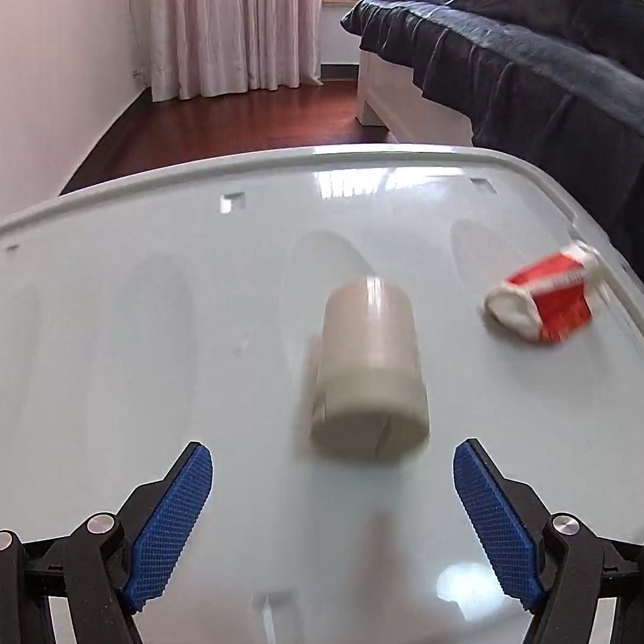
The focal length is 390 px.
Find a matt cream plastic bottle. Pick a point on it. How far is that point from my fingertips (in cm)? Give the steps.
Where the fingertips would meet: pixel (333, 451), depth ~ 13.1 cm
Matt cream plastic bottle: pixel (370, 376), depth ~ 14.4 cm
Forward = object depth - fingertip depth = 14.4 - 13.1 = 1.3 cm
Right of the fingertips ~ 1.4 cm
Down from the fingertips ~ -2.5 cm
Distance = sqrt(forward**2 + right**2 + down**2) = sqrt(1.3**2 + 1.4**2 + (-2.5)**2) = 3.1 cm
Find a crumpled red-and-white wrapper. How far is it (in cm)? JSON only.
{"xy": [545, 307], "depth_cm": 20.2}
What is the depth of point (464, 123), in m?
0.550
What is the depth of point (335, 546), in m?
0.144
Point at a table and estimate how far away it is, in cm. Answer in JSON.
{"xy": [95, 382], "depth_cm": 18.4}
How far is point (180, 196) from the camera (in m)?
0.289
